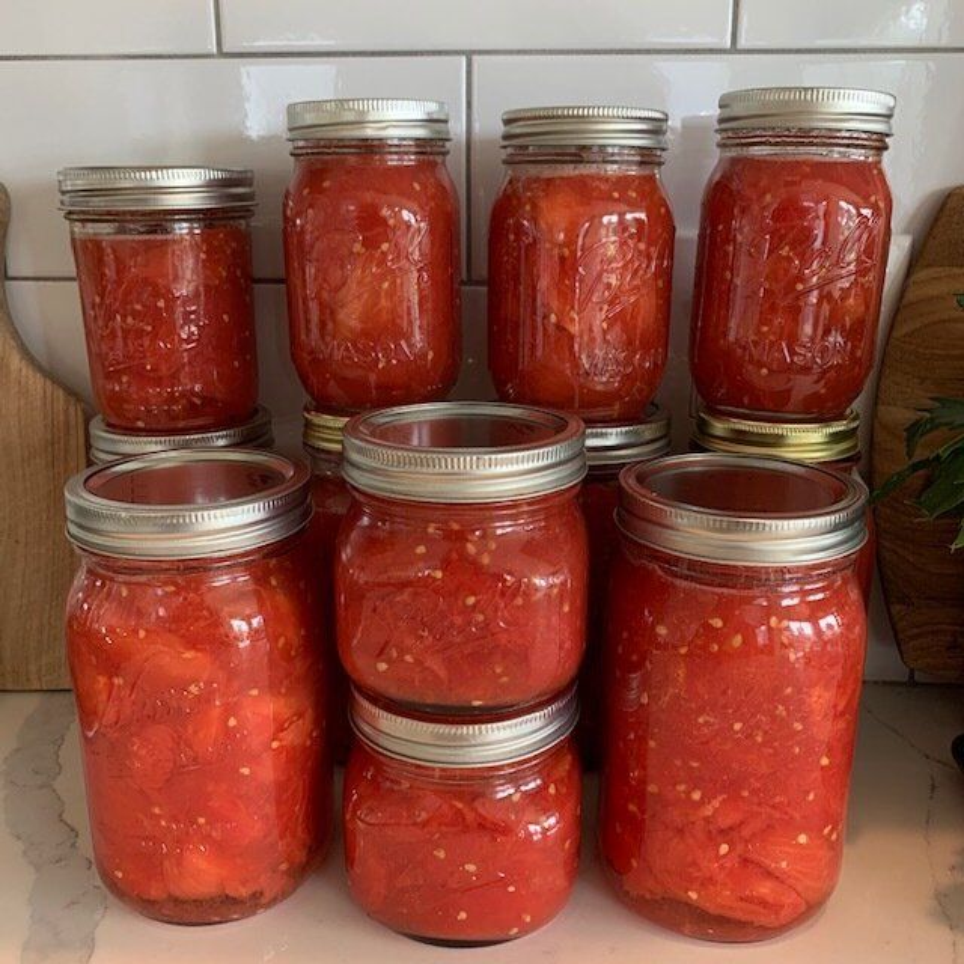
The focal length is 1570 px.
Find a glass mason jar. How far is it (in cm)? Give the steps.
Location: (731, 693)
Edge pixels: (717, 937), (744, 458)
Apparent span = √((744 − 717)² + (937 − 458)²) = 480 px
Real span ≈ 17.4 cm
Distance = focal length × real span ÷ apparent span = 1570 × 17.4 ÷ 480 = 56.9 cm
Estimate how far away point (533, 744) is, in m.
0.578
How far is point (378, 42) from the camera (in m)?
0.688
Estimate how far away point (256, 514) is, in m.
0.567
